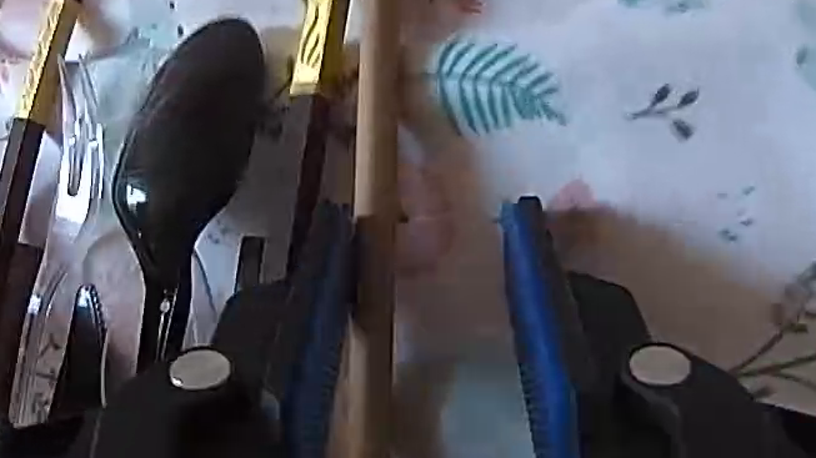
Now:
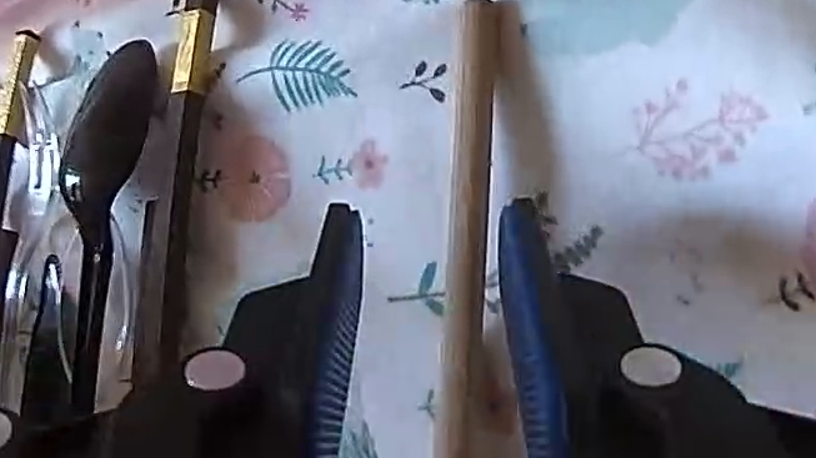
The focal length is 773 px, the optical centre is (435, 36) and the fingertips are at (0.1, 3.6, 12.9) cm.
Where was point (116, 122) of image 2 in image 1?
[200, 123]
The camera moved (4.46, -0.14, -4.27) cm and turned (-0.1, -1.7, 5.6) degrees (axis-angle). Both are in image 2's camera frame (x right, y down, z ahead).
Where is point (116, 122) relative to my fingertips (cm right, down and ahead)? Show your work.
In image 1: (200, 123)
Lens distortion: too large to triangulate
Depth by eye ≈ 18.9 cm
Right of the camera ≈ -8.3 cm
Down from the camera ≈ 2.3 cm
From the fingertips = (right, down, depth) - fingertips = (-8.3, 2.3, 18.9) - (0.1, 3.6, 12.9) = (-8.4, -1.3, 6.0) cm
Between the fingers? no
